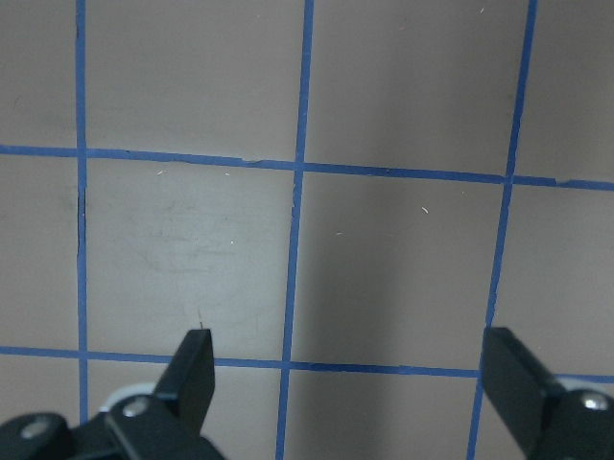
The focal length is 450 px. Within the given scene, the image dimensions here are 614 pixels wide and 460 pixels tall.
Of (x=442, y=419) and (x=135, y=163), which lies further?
(x=442, y=419)

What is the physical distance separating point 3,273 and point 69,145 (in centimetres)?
16.9

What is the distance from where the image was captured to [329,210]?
0.510 metres

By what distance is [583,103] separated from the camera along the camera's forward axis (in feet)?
1.640

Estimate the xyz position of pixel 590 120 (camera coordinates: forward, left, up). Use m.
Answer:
(0.503, -0.310, 0.122)

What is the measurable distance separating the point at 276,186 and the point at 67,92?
24.6 cm

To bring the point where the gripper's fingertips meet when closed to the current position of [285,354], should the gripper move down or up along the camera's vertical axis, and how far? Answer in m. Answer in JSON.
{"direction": "down", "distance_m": 0.111}

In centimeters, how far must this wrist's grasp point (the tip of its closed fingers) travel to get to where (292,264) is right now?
36.1

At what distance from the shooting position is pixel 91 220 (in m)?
0.504

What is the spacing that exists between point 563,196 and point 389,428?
346 millimetres

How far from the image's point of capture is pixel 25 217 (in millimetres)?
501

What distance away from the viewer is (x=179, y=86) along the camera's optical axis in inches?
19.07

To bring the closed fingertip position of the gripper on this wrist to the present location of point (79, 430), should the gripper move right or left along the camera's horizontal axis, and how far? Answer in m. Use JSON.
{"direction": "left", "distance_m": 0.064}

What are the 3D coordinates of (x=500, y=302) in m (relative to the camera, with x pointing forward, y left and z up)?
(0.533, -0.220, -0.088)

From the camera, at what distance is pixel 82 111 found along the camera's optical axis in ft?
1.592

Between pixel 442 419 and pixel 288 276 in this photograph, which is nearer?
pixel 288 276

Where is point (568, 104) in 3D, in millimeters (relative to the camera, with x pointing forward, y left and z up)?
(499, -283, 138)

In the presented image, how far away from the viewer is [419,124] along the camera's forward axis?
19.60 inches

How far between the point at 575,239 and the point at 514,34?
0.796 feet

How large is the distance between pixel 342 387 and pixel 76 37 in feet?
1.620

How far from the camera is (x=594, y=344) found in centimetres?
54.6

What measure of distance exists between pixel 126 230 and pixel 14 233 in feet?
0.410

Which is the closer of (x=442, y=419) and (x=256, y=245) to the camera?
(x=256, y=245)

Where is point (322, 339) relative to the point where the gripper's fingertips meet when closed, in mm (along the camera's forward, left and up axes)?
(374, 2, -94)

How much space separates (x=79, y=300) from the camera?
0.518 metres
